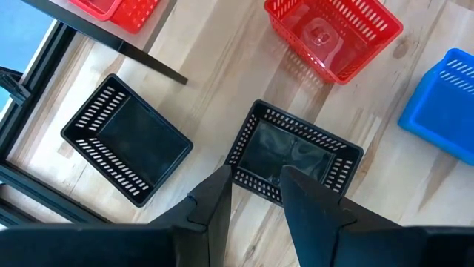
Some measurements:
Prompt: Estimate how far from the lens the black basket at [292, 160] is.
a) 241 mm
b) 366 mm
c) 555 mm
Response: b

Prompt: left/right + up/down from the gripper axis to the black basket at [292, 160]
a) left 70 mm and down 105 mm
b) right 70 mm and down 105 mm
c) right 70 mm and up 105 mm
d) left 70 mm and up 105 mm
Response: b

